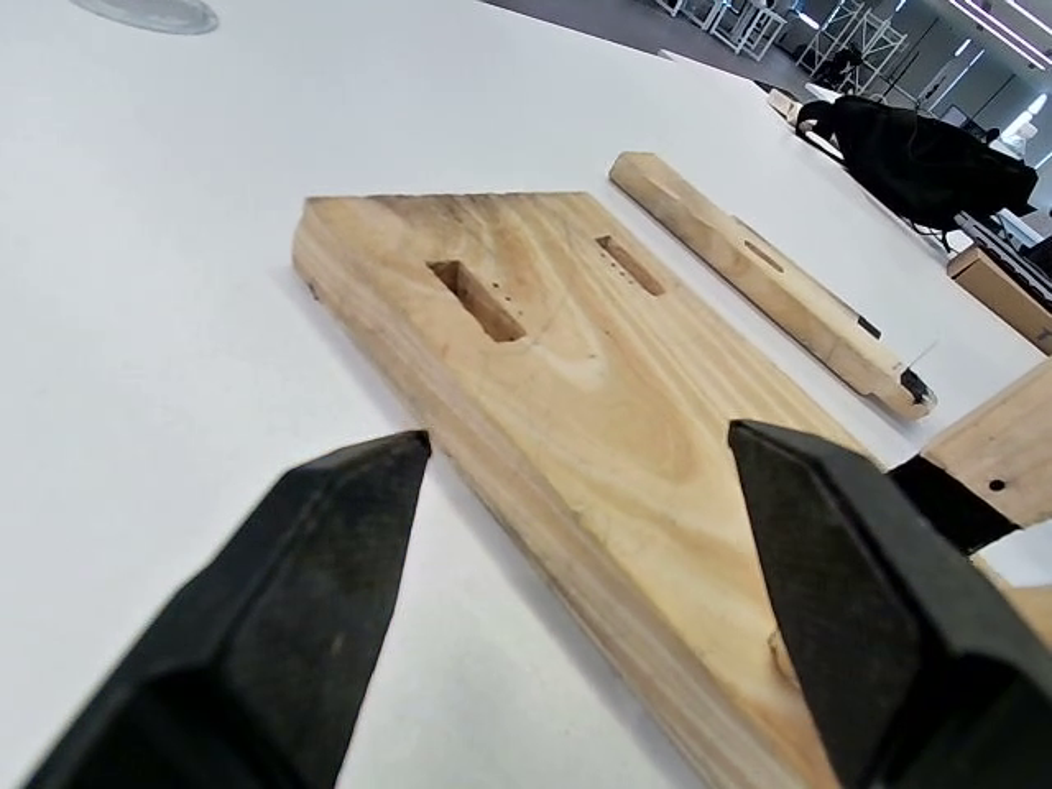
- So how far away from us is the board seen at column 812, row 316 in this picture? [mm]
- around 336 millimeters
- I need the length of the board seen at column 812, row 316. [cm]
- around 27.9 centimeters
